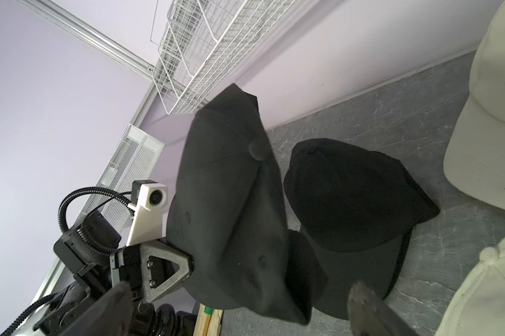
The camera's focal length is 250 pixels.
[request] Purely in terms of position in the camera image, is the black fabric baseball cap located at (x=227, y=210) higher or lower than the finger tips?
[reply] higher
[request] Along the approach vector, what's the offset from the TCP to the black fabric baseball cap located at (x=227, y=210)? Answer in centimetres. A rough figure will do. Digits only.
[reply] 7
